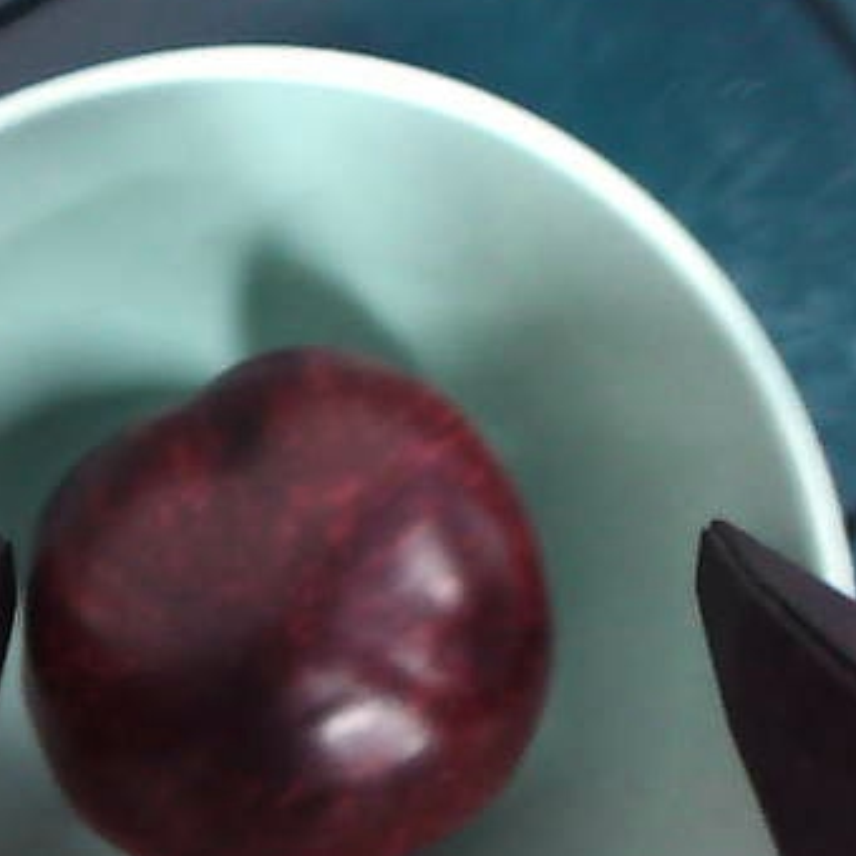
Q1. distance from fingertips to the plum seen at (288, 613)? I need it in centimetres.
A1. 1.5 cm

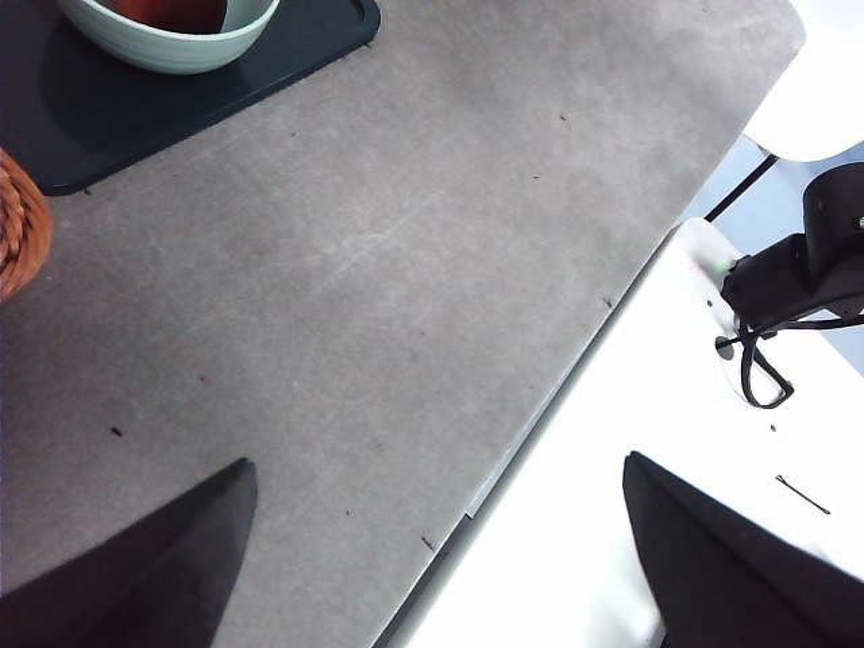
Q2. distance from fingertips to the bowl seen at (174, 41)? I need it in centimetres.
A2. 27.2 cm

